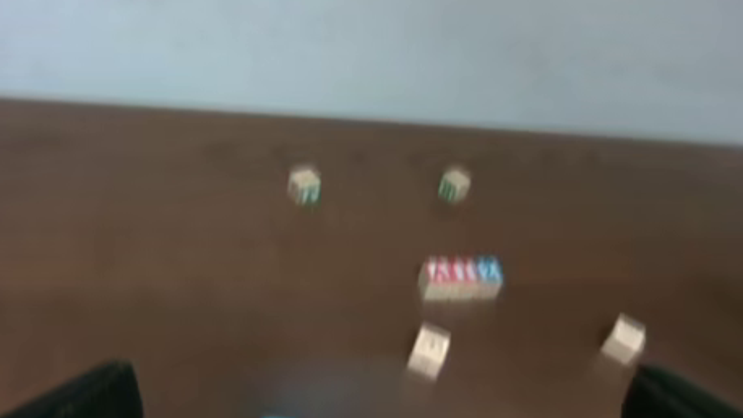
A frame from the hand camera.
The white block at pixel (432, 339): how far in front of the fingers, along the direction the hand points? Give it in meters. 0.334 meters
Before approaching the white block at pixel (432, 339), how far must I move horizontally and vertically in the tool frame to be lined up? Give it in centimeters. 5.4 centimeters to the right, 27.5 centimeters down
